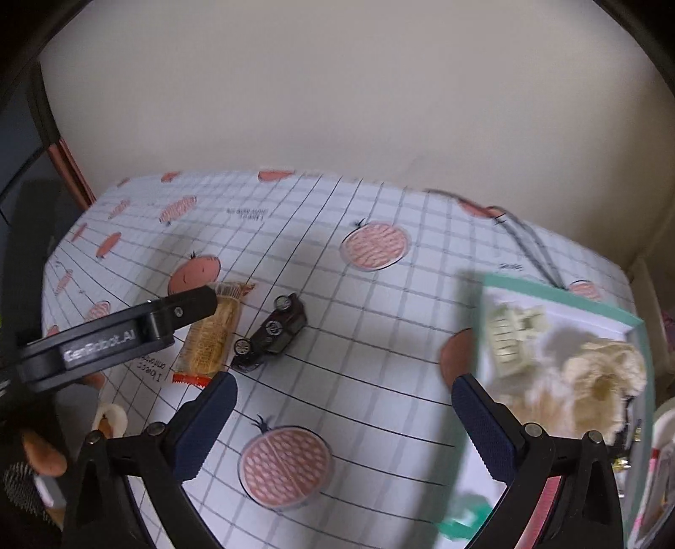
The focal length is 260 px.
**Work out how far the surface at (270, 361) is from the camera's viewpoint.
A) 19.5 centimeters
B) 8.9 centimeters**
A) 19.5 centimeters

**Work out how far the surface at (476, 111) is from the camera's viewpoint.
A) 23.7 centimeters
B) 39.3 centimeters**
A) 23.7 centimeters

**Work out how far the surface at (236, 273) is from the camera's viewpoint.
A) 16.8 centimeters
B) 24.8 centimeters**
B) 24.8 centimeters

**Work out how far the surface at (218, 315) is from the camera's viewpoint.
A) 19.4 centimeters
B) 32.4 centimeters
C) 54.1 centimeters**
A) 19.4 centimeters

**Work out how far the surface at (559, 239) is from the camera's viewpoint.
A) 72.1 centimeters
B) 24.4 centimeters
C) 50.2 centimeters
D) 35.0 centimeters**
B) 24.4 centimeters

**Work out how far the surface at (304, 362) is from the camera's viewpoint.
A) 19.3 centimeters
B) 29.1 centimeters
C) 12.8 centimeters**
A) 19.3 centimeters

